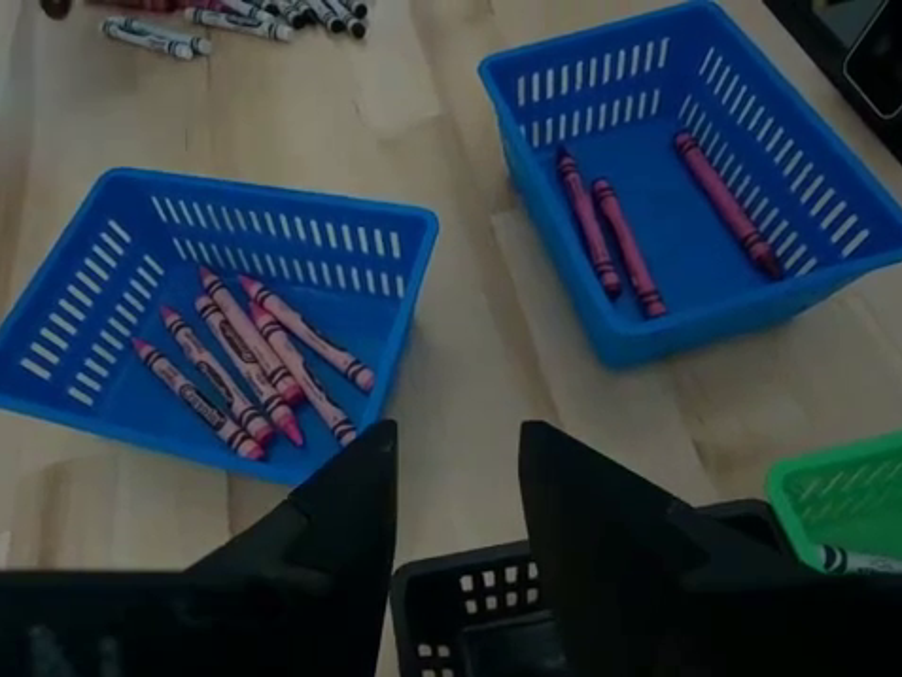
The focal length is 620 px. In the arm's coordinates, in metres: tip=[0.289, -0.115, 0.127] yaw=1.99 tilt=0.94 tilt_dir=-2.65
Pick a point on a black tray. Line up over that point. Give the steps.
Black tray: pixel (494, 606)
Going straight down, the gripper lands at: (478, 565)
Error right in the picture ≈ 0.004 m
Error up in the picture ≈ -0.005 m
Picture right, in the arm's axes = (cos(yaw), sin(yaw)) = (cos(1.99), sin(1.99)) = (-0.407, 0.913)
Picture up, in the arm's axes = (-sin(yaw), cos(yaw)) = (-0.913, -0.407)
Move = error right * picture right + error up * picture up = 0.004 * (-0.407, 0.913) + (-0.005) * (-0.913, -0.407) = (0.003, 0.006) m
Goal = tip + move = (0.289, -0.115) + (0.003, 0.006) = (0.292, -0.109) m
Distance to move = sqrt(0.003^2 + 0.006^2) = 0.007 m
Already lined up (within 0.02 m)? 0.007 < 0.02, so yes
